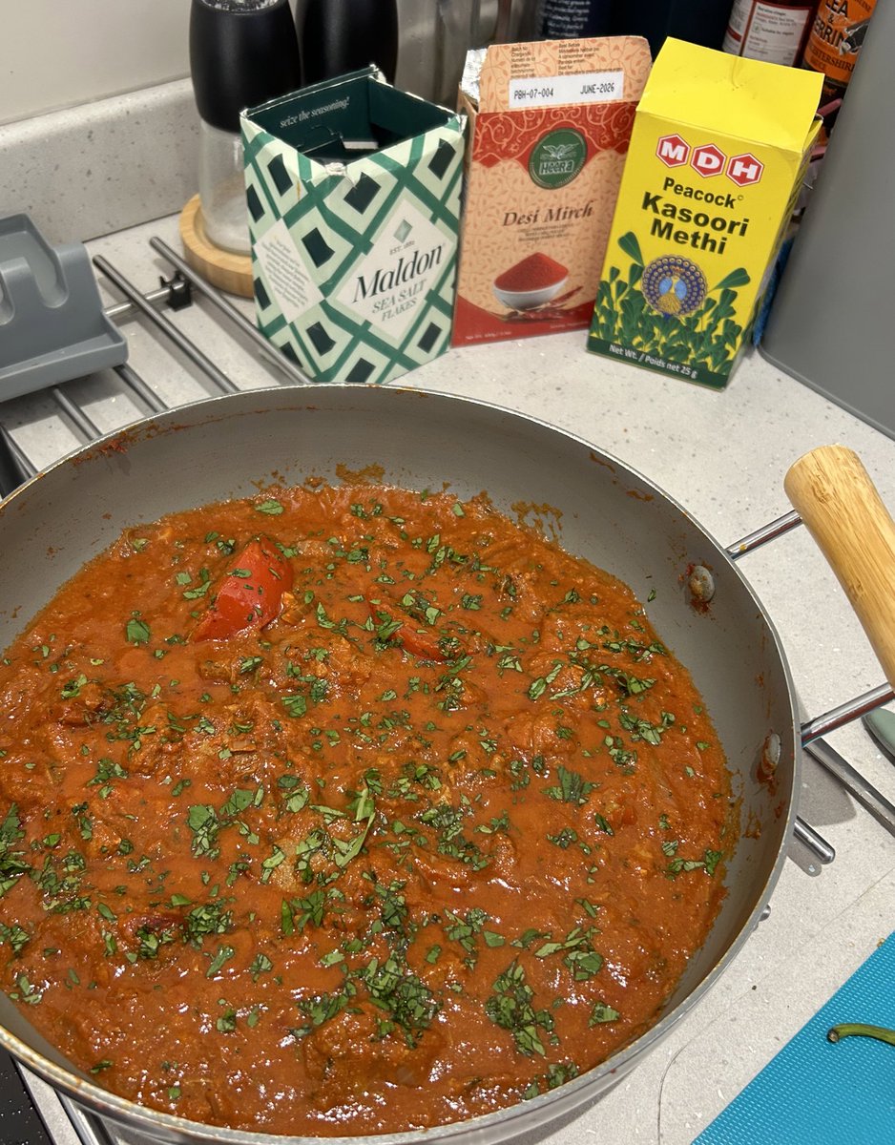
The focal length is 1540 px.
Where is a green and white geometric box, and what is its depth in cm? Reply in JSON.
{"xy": [354, 225], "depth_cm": 52.6}
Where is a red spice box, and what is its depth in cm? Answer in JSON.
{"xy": [543, 181], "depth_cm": 55.7}
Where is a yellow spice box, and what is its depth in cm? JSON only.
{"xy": [700, 211], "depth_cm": 55.0}
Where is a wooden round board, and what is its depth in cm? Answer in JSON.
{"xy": [213, 254], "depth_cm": 60.3}
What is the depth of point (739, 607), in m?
0.485
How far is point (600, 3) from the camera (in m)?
0.607
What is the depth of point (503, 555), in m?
0.532
